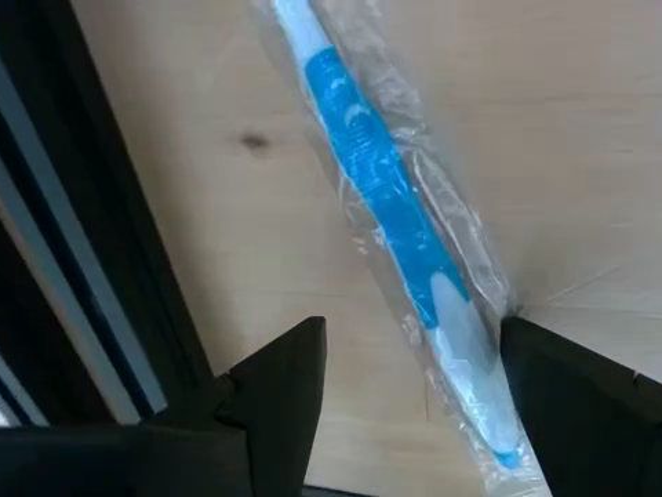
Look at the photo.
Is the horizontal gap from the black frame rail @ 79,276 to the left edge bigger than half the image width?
no
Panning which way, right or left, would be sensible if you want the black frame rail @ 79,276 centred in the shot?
left
